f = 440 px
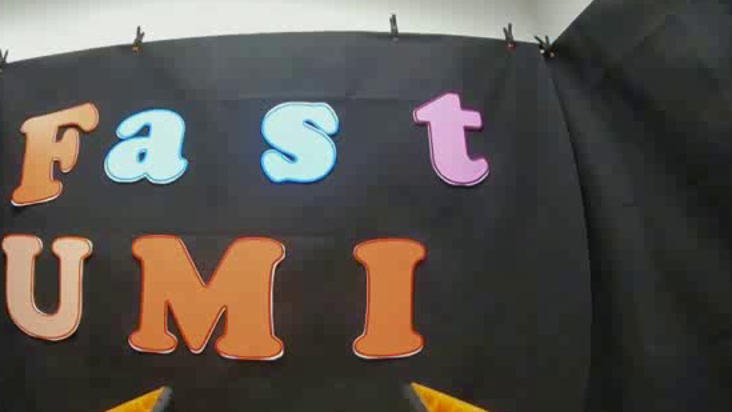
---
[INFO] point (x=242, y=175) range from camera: 991 millimeters
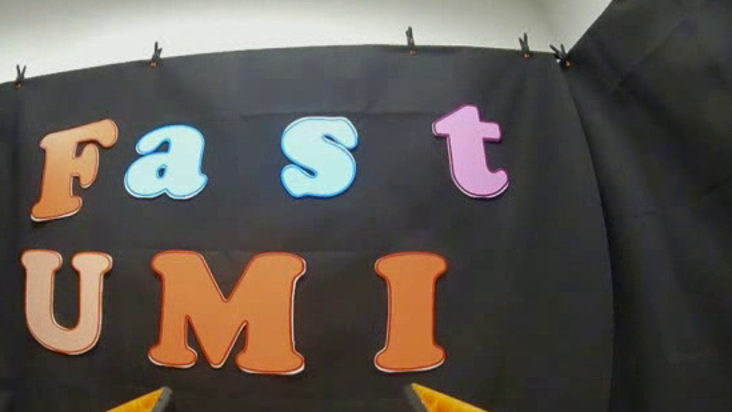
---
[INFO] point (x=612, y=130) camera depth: 1098 millimeters
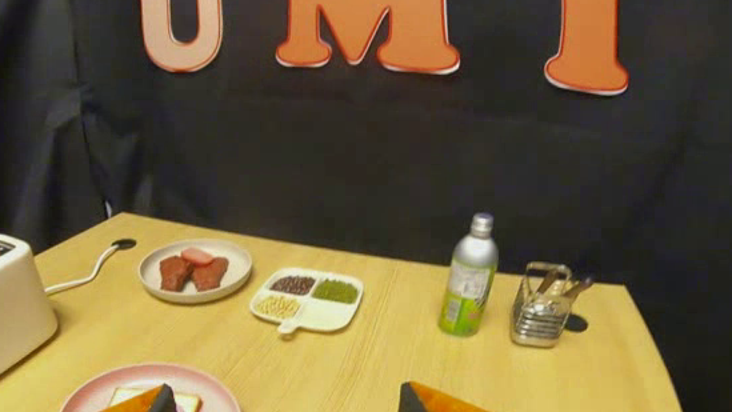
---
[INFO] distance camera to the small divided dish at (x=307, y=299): 636 millimeters
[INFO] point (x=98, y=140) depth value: 1085 millimeters
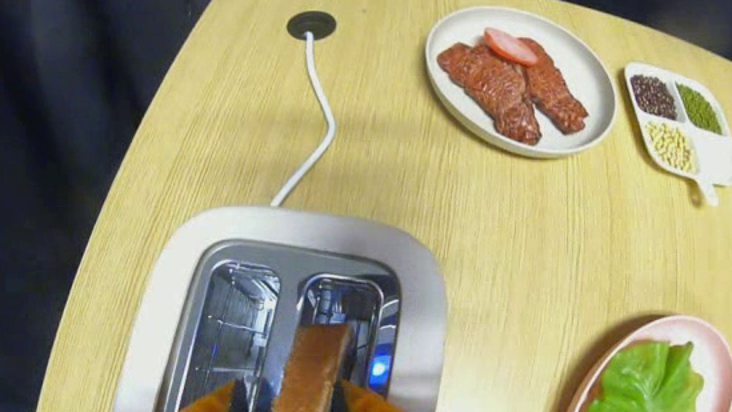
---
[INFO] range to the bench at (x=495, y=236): 348 millimeters
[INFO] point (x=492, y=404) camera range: 288 millimeters
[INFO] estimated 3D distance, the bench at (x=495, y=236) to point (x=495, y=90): 155 millimeters
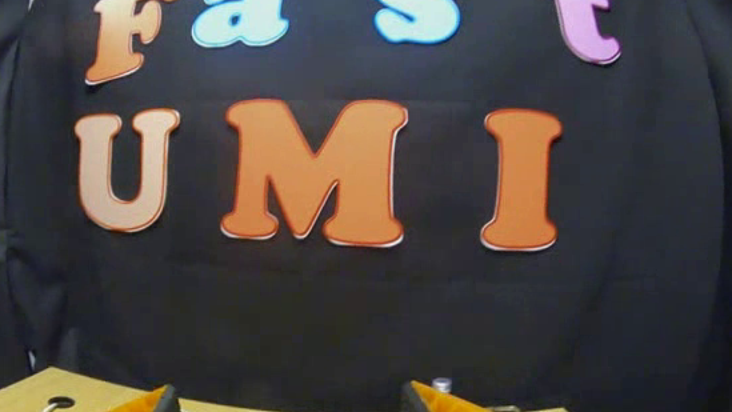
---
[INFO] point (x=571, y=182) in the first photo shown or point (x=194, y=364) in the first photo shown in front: point (x=194, y=364) in the first photo shown
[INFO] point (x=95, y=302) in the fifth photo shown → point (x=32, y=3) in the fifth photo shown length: 1110 millimeters
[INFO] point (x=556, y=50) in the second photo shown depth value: 1339 millimeters
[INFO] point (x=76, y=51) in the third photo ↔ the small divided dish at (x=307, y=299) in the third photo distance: 1095 millimeters
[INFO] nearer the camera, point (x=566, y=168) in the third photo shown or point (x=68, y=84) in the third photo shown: point (x=566, y=168) in the third photo shown
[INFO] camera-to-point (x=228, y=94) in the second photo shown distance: 1104 millimeters
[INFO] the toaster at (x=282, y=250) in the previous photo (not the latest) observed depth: 175 millimeters
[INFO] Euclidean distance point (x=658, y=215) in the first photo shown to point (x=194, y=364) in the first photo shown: 1154 millimeters
